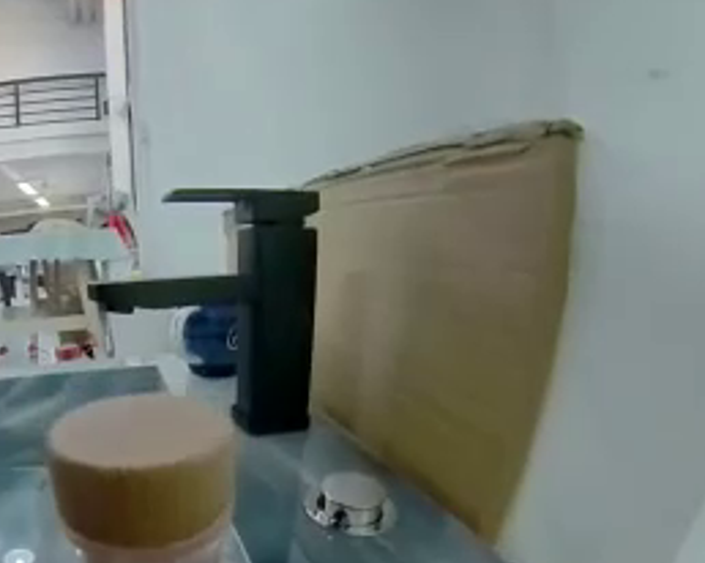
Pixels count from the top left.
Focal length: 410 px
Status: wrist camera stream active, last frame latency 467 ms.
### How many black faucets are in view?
One

### Tell me by how much the surface at (359, 176) is farther from the camera than the surface at (534, 424). In centimetres, please.
~15.5 centimeters

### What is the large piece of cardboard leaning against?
The white wall

### Is the surface at (545, 534) less than 40 centimeters away from where the picture was taken?
Yes

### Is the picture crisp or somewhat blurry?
The picture is somewhat blurry, with soft edges and little fine detail.

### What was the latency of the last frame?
467 ms

### How far back from the lens is the grey worktop at (397, 561)? In centimetres, please.
~16.7 centimeters

### The small round metal knob at (345, 515) and the black faucet at (244, 326): which of them is farther from the lens?
The black faucet

